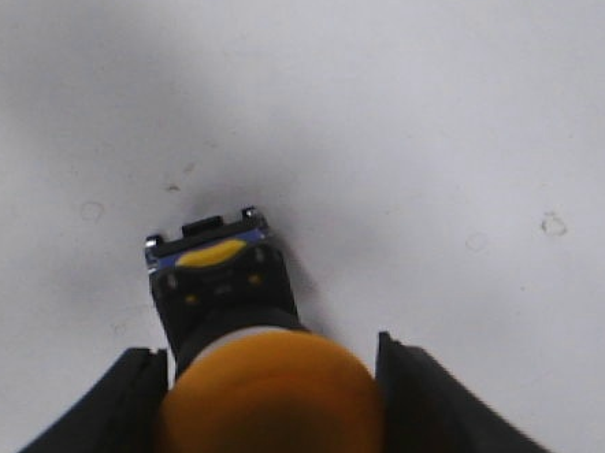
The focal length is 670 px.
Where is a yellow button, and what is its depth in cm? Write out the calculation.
Location: (208, 256)
Opposite edges: (178, 265), (245, 244)
Size in the image = sqrt((245 - 178)^2 + (265 - 244)^2) = 70 px
True size: about 1.4 cm
Depth = focal length * true size / size in the image = 670 * 1.4 / 70 = 13.4 cm
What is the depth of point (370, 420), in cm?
10.8
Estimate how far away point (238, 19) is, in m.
0.160
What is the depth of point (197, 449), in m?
0.102
